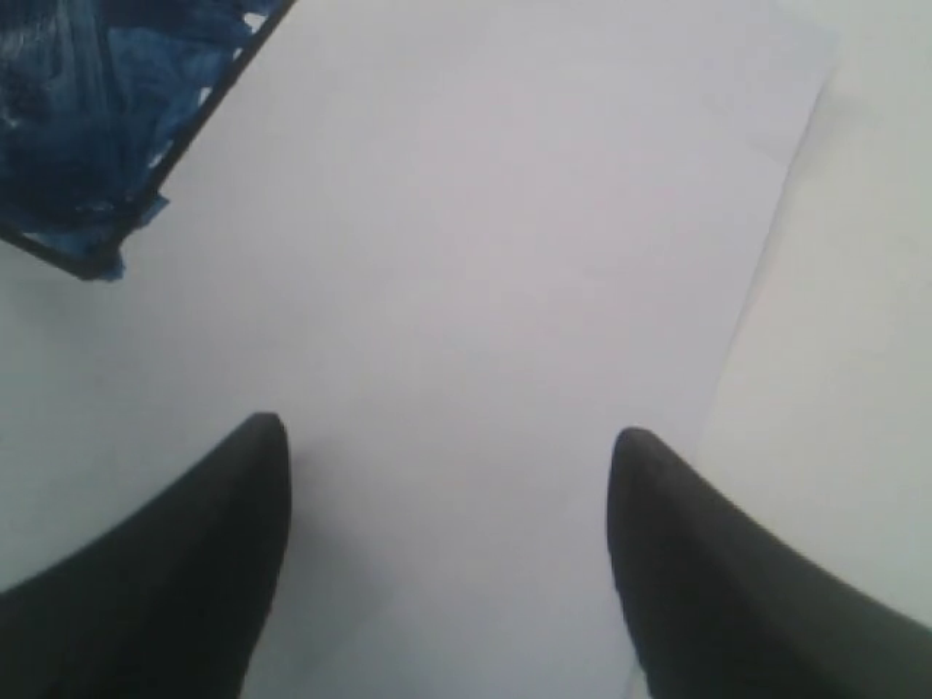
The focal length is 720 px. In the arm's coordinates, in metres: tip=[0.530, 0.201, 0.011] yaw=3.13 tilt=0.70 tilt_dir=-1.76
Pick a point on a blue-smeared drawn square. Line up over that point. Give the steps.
Blue-smeared drawn square: pixel (88, 131)
Where the gripper would land: (451, 511)
Offset right in the picture: about -0.073 m
Offset up in the picture: about 0.070 m
Picture right, in the arm's axes = (cos(yaw), sin(yaw)) = (cos(3.13), sin(3.13)) = (-1.000, 0.012)
Picture up, in the arm's axes = (-sin(yaw), cos(yaw)) = (-0.012, -1.000)
Move = offset right * picture right + offset up * picture up = -0.073 * (-1.000, 0.012) + 0.070 * (-0.012, -1.000) = (0.072, -0.071) m
Goal = tip + move = (0.530, 0.201) + (0.072, -0.071) = (0.602, 0.130) m
Length of the move = sqrt(0.072^2 + (-0.071)^2) = 0.101 m
Lined up before moving (within 0.02 m)? 0.101 >= 0.02, so no
